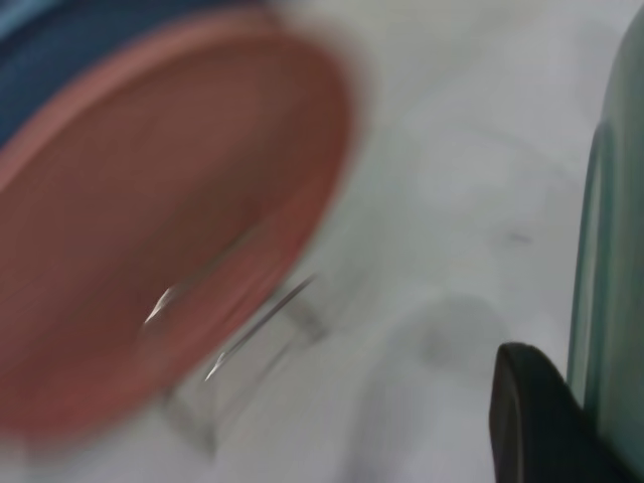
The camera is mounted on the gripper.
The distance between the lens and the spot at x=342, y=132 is thirty centimetres.
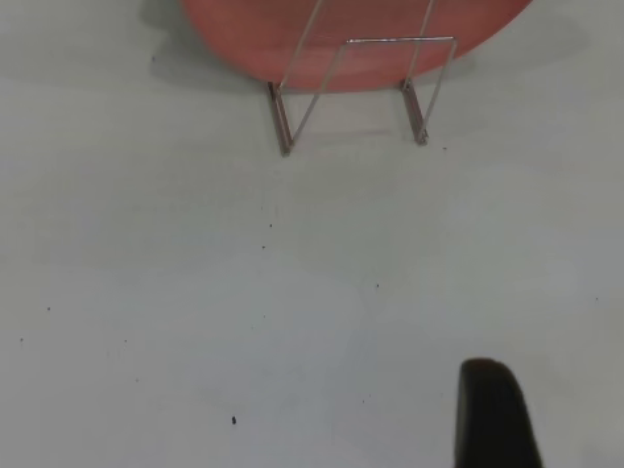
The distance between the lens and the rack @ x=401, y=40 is forty-five centimetres.
